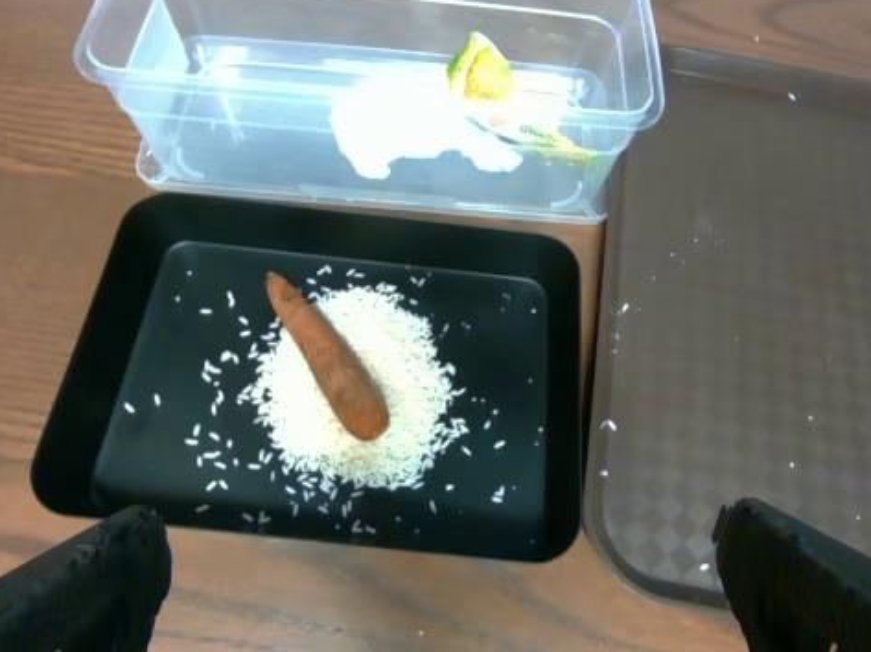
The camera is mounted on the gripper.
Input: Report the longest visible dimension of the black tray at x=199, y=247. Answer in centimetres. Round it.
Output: It measures roughly 28 cm.
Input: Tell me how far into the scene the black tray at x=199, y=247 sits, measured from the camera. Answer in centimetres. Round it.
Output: 39 cm or so.
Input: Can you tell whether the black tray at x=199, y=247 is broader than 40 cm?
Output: no
